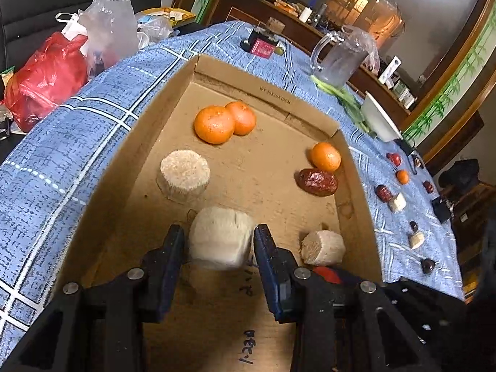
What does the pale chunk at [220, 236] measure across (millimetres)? 33 mm
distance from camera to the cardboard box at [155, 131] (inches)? 6.4 in
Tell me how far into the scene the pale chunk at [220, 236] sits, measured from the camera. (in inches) 4.2 in
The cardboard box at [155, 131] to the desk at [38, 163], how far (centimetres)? 9.0 cm
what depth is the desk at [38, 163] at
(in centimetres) 11.0 cm
